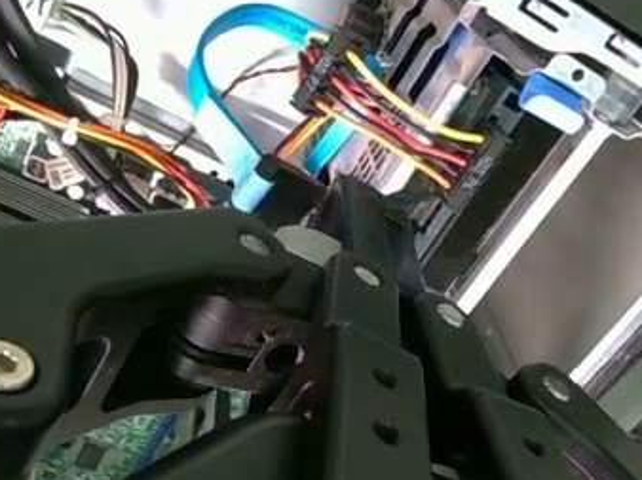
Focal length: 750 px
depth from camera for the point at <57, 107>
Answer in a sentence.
The point at <57, 107> sits about 253 mm away.
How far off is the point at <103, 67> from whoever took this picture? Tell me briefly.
Approximately 347 mm.
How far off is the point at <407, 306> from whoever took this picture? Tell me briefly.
Close to 129 mm.
